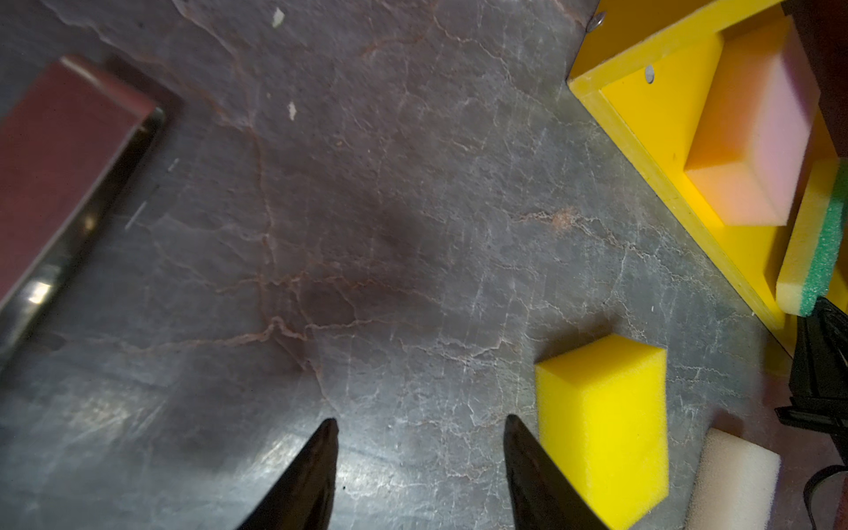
An arrow in the image starts at the pink sponge near <749, 144> and ends at the small yellow sponge near <602, 383>. Ignoring vertical movement, which way does it point, right or left?
left
Which word wrongly describes where the small yellow sponge near <602, 383> is relative to the pink sponge near <749, 144>, right or left?
right
